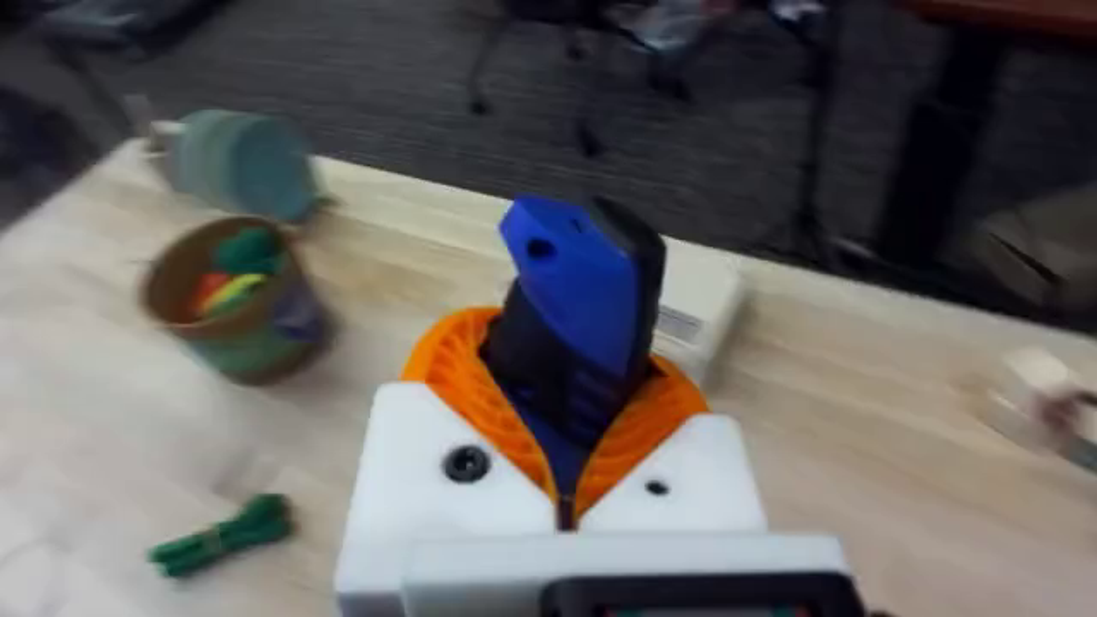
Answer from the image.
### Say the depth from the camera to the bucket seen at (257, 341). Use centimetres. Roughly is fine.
Approximately 54 centimetres

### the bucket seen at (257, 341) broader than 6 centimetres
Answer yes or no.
Yes

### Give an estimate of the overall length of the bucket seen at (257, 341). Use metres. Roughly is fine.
Approximately 0.16 metres

